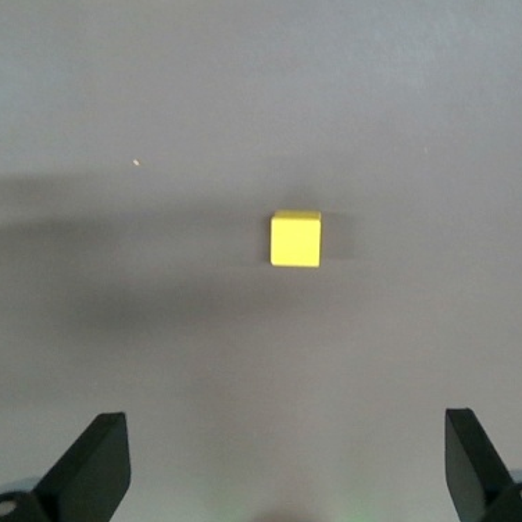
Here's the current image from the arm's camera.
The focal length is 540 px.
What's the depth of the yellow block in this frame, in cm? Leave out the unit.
53.9
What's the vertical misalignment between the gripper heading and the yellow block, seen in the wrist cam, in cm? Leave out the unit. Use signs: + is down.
-1.1
